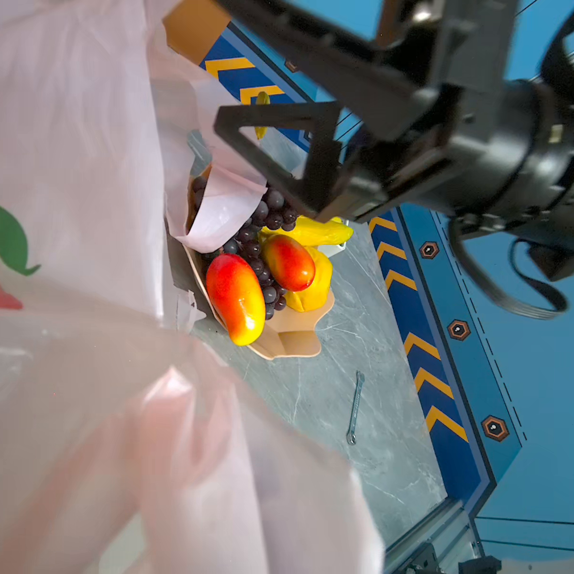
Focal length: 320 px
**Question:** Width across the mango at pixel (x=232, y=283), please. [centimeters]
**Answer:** 4.5cm

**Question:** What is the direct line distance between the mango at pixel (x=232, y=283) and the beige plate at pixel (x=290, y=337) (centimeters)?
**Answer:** 14.3cm

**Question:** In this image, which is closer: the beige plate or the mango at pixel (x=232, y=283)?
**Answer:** the mango

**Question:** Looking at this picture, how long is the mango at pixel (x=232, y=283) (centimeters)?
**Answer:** 8.0cm

